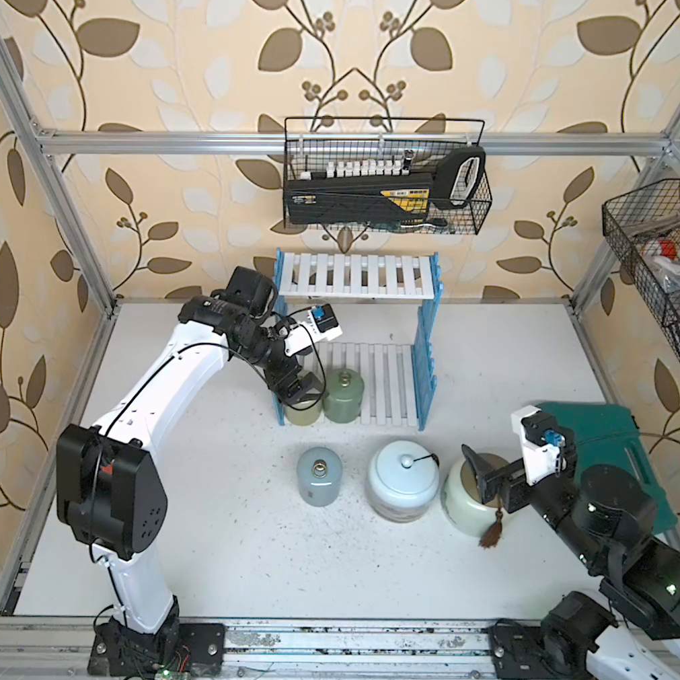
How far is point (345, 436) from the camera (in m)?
0.997
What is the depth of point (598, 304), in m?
1.207
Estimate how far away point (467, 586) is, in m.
0.833
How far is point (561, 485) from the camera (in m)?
0.597
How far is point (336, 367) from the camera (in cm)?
108.7
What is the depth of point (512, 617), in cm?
78.7
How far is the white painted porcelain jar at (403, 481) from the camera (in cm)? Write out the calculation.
True size ≈ 13.5 cm
Opposite edges: (403, 440), (403, 522)
Apparent size = 522 - 440 = 82 px
Focal length ≈ 500 px
Distance from the camera = focal length * true size / apparent size = 500 * 13.5 / 82 = 82.3 cm
